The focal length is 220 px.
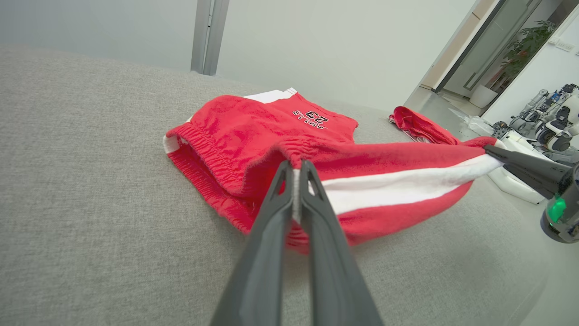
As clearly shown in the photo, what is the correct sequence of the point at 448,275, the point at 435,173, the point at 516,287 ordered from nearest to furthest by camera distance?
the point at 435,173, the point at 448,275, the point at 516,287

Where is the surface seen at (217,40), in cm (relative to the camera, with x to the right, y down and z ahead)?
(-20.6, -33.4, 62.8)

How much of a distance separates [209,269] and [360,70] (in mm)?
918

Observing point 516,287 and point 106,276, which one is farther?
point 516,287

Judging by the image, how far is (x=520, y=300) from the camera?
9.92 inches

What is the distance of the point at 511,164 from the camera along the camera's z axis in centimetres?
23.0

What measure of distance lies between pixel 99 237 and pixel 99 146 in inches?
3.48

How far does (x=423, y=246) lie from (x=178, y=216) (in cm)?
25.7

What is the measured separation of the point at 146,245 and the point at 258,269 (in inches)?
5.06

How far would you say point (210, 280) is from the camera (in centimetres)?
14.6

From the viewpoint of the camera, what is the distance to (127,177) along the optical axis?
17.4 centimetres

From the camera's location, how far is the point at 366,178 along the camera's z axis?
5.80 inches

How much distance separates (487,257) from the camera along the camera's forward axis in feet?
0.93

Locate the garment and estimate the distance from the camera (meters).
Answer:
(253, 135), 0.242 meters

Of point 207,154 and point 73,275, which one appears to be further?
point 207,154

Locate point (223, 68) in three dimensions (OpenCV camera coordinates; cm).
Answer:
(-20.5, -27.6, 68.6)

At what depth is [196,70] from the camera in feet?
2.17

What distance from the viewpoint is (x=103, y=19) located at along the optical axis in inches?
19.70
